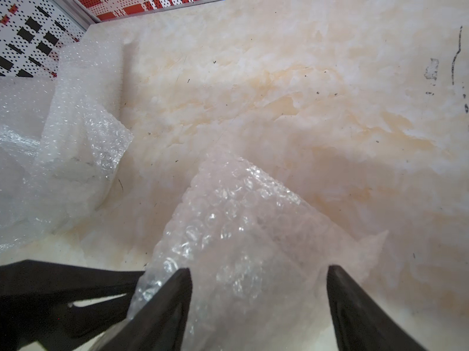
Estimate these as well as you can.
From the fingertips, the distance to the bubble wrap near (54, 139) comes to 31.6 centimeters.
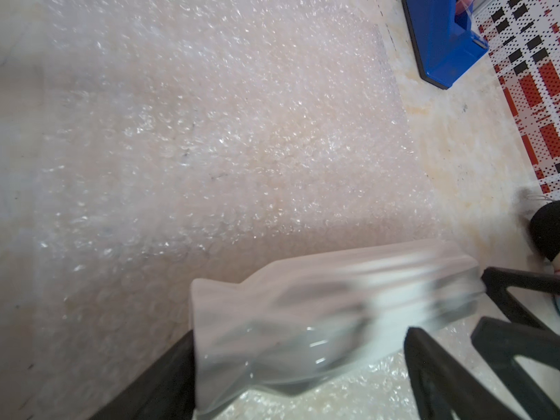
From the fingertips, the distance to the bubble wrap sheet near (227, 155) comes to 11.9 centimeters.
